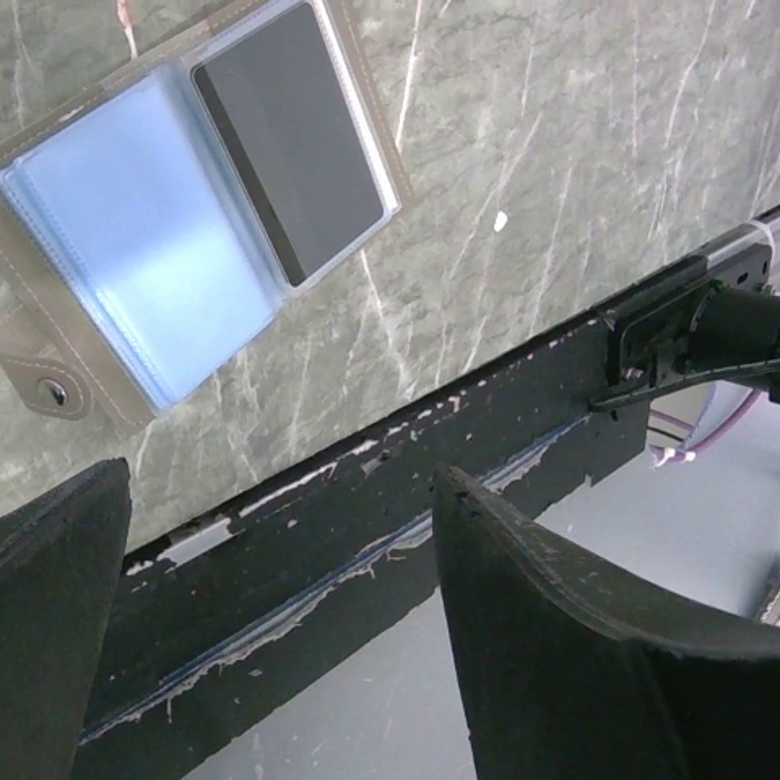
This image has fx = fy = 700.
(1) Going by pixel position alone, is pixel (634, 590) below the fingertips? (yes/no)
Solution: yes
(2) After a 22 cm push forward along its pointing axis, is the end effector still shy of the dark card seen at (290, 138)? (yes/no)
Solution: no
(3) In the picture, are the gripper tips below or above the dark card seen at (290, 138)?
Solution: below
